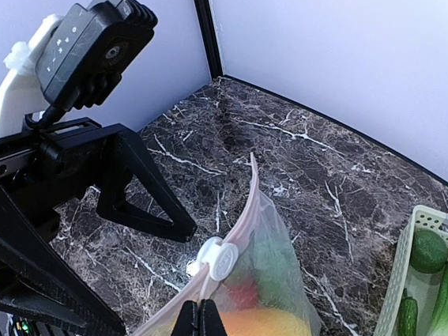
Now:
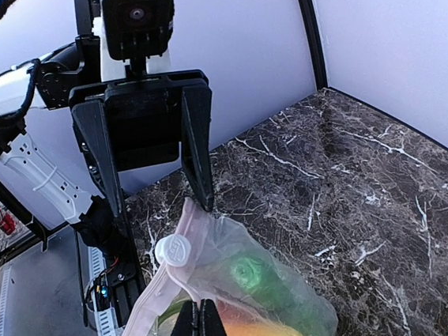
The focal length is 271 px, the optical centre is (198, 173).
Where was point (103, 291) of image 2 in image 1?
[25, 327]
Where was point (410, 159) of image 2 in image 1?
[315, 144]
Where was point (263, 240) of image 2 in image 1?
[172, 249]
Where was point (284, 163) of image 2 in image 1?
[182, 162]
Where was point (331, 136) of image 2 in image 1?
[229, 127]
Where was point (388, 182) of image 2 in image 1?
[294, 170]
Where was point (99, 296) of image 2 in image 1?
[21, 334]
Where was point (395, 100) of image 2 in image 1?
[295, 84]
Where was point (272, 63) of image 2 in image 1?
[163, 56]
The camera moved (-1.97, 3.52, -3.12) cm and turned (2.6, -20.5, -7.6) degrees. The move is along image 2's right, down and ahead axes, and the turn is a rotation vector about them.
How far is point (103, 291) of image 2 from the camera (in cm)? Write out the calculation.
In image 1: (25, 327)
Lens distortion: too large to triangulate
Estimated depth ≈ 51.6 cm
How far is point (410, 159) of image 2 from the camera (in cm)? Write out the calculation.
In image 1: (315, 144)
Lens distortion: too large to triangulate
Estimated depth ≈ 45.8 cm
